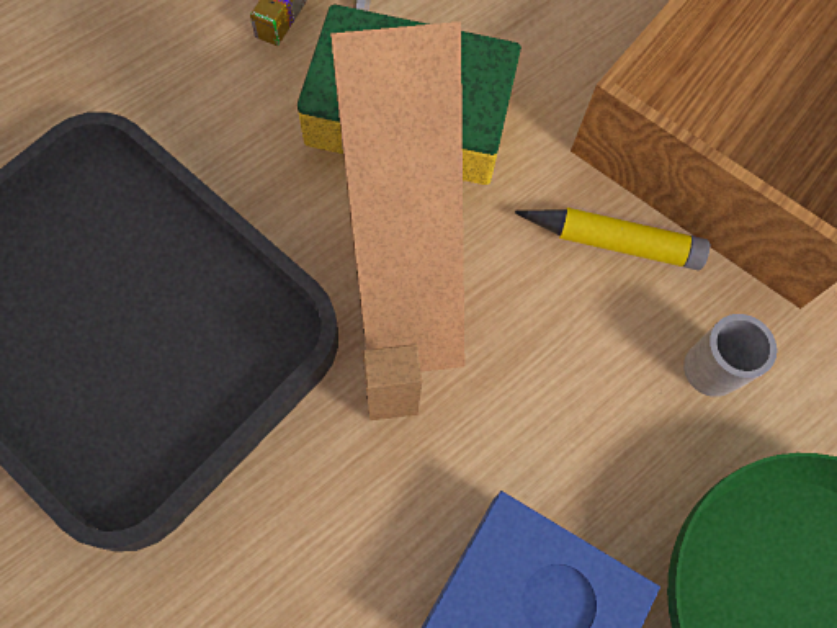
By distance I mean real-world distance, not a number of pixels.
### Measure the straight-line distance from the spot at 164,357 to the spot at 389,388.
0.131 meters

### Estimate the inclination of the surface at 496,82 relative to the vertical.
90°

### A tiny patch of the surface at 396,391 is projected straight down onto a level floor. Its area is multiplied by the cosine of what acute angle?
89°

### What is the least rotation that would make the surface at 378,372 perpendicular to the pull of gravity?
0°

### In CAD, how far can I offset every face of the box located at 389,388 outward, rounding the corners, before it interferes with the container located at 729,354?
0.142 meters

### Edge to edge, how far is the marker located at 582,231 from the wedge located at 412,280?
0.040 meters

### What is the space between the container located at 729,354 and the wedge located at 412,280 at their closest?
0.116 meters

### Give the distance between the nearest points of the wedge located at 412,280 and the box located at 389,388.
0.005 meters

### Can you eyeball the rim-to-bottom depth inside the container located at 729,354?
0.037 meters

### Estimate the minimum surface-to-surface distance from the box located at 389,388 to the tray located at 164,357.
0.022 meters

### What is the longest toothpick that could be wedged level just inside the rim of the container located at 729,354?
0.026 meters

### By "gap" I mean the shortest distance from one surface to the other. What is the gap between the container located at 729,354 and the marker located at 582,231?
0.038 meters

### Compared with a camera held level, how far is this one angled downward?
70°

